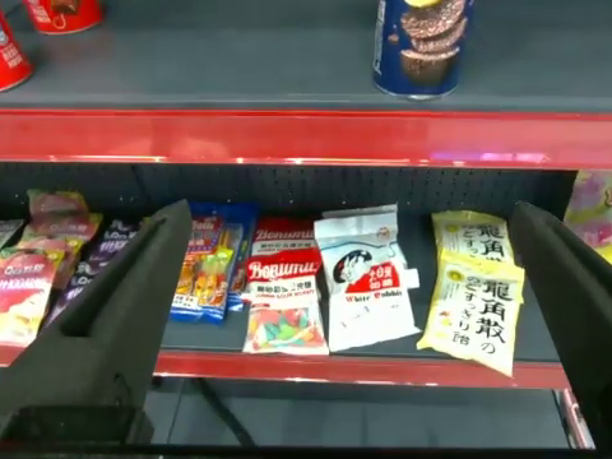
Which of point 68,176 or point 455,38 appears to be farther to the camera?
point 68,176

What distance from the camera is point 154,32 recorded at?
42.3 cm

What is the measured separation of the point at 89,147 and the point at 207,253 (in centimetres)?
39.9

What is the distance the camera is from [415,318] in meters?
0.641

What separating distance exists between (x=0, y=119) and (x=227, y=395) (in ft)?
2.605

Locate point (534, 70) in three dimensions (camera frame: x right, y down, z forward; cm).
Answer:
(18.4, -12.7, 33.1)

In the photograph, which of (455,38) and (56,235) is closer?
(455,38)

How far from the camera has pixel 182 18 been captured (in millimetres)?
450

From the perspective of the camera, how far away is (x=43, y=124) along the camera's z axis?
325mm

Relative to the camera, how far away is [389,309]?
25.09 inches

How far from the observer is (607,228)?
2.154ft

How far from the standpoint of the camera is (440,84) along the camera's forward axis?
29.7cm

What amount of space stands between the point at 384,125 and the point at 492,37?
0.560 feet

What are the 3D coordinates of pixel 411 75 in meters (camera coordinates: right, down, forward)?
(0.075, -0.109, 0.296)

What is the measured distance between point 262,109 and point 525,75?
0.685ft

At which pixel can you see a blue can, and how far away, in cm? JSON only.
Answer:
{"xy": [422, 46], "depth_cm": 27.8}

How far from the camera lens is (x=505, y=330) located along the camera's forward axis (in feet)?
1.997
